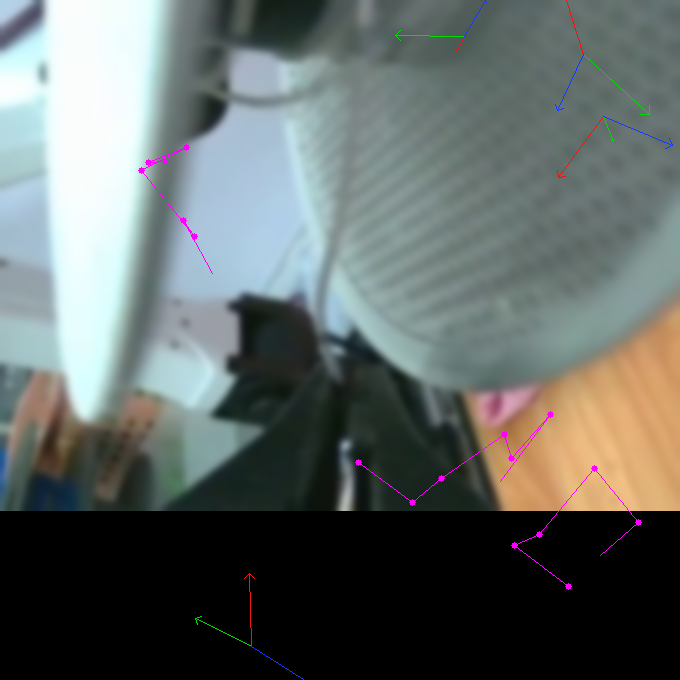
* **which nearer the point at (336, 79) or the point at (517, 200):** the point at (517, 200)
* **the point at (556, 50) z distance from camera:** 12 cm
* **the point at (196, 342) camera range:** 56 cm
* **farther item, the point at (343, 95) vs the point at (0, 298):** the point at (0, 298)
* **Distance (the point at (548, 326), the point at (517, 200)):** 2 cm
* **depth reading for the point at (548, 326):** 12 cm
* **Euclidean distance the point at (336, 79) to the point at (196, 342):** 39 cm
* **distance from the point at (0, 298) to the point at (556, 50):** 45 cm
